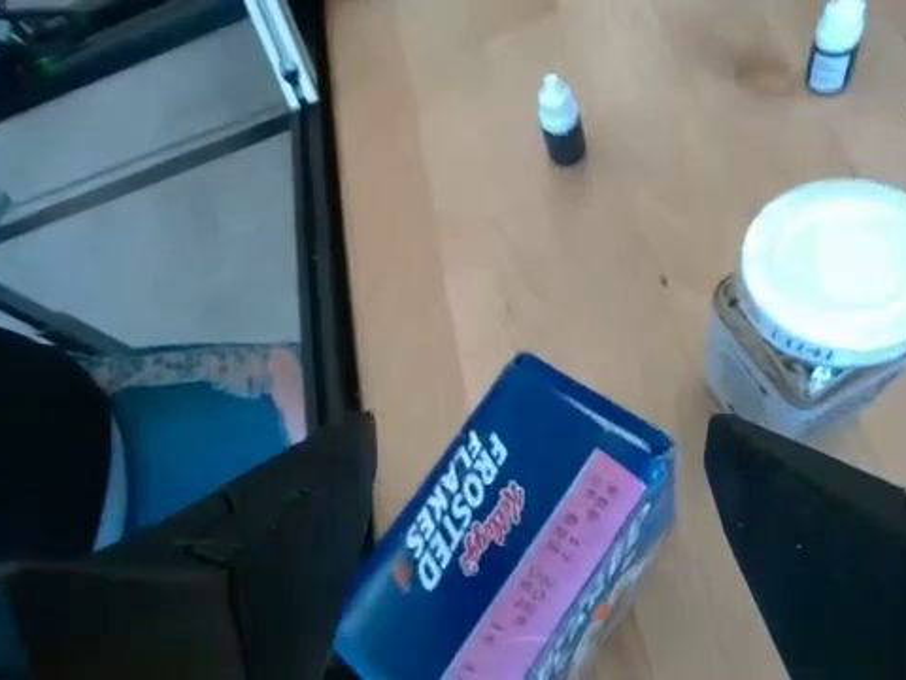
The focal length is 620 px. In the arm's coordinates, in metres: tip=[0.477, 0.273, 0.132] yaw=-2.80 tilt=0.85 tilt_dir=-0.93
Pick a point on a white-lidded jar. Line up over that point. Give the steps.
White-lidded jar: at (833, 305)
Going straight down, the gripper lands at: (565, 459)
Error right in the image ≈ 0.058 m
Error up in the image ≈ 0.035 m
Image right, in the arm's axes = (cos(yaw), sin(yaw)) = (cos(-2.80), sin(-2.80)) = (-0.942, -0.335)
Image up, in the arm's axes = (-sin(yaw), cos(yaw)) = (0.335, -0.942)
Move = error right × image right + error up × image up = 0.058 × (-0.942, -0.335) + 0.035 × (0.335, -0.942) = (-0.043, -0.052) m
Target = tip + move = (0.477, 0.273) + (-0.043, -0.052) = (0.434, 0.221) m
Distance to move = √((-0.043)² + (-0.052)²) = 0.067 m
Already lined up (within 0.02 m)? 0.067 ≥ 0.02, so no
